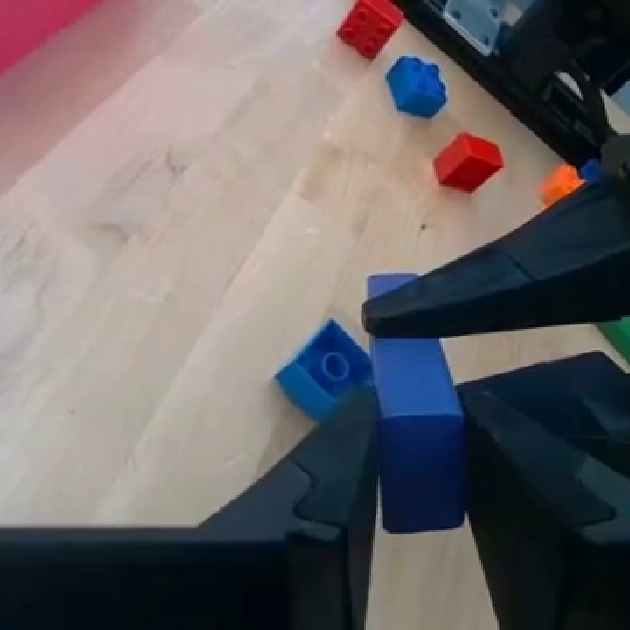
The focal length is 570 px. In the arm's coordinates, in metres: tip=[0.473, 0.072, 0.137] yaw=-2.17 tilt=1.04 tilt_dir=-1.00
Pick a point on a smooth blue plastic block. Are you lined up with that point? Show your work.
Smooth blue plastic block: pixel (419, 403)
Where the gripper would land if lowered vertically: (182, 543)
Error right in the picture ≈ -0.008 m (measured in the arm's xy plane; from this camera angle, the point appears right of the landing spot)
Error up in the picture ≈ -0.003 m
Picture right, in the arm's axes = (cos(yaw), sin(yaw)) = (cos(-2.17), sin(-2.17)) = (-0.564, -0.826)
Picture up, in the arm's axes = (-sin(yaw), cos(yaw)) = (0.826, -0.564)
Move = error right × picture right + error up × picture up = -0.008 × (-0.564, -0.826) + (-0.003) × (0.826, -0.564) = (0.002, 0.008) m
New position = tip + move = (0.473, 0.072) + (0.002, 0.008) = (0.475, 0.080) m
Distance to move = √(0.002² + 0.008²) = 0.008 m
Lined up (within 0.02 m)? 0.008 < 0.02, so yes
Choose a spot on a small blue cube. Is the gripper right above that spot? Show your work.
Small blue cube: pixel (415, 81)
Where the gripper would land if lowered vertically: (182, 543)
Error right in the picture ≈ 0.095 m
Error up in the picture ≈ 0.301 m
Picture right, in the arm's axes = (cos(yaw), sin(yaw)) = (cos(-2.17), sin(-2.17)) = (-0.564, -0.826)
Picture up, in the arm's axes = (-sin(yaw), cos(yaw)) = (0.826, -0.564)
Move = error right × picture right + error up × picture up = 0.095 × (-0.564, -0.826) + 0.301 × (0.826, -0.564) = (0.195, -0.248) m
New position = tip + move = (0.473, 0.072) + (0.195, -0.248) = (0.668, -0.176) m
Distance to move = √(0.195² + (-0.248)²) = 0.315 m
Lined up (within 0.02 m)? 0.315 ≥ 0.02, so no
